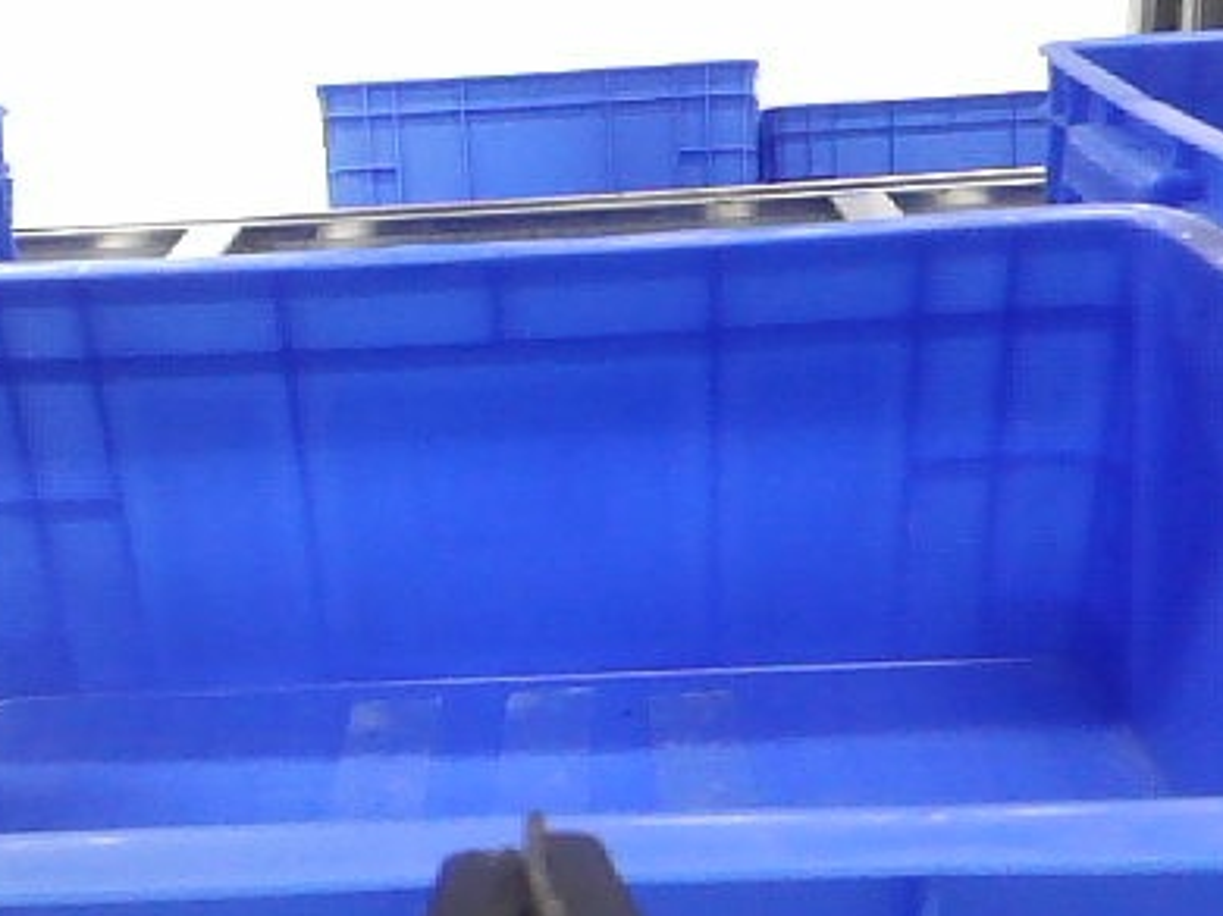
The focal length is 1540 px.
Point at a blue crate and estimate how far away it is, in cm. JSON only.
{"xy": [619, 127], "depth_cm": 149.3}
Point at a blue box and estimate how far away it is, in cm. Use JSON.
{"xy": [1143, 136], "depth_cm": 63.5}
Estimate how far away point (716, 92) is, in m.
1.49
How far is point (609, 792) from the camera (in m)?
0.49
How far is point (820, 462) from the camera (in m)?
0.51
